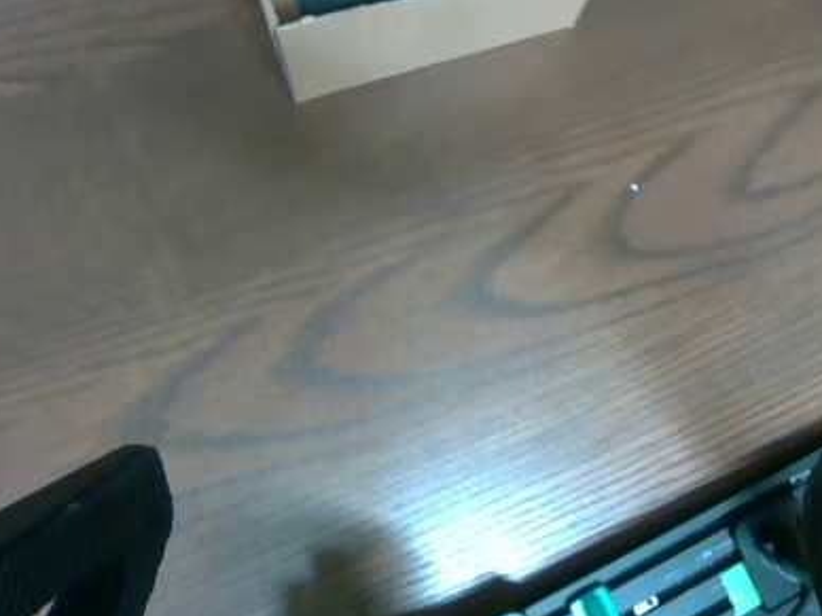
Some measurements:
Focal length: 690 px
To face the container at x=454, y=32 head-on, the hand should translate 1.5 cm left and 0.4 cm up.
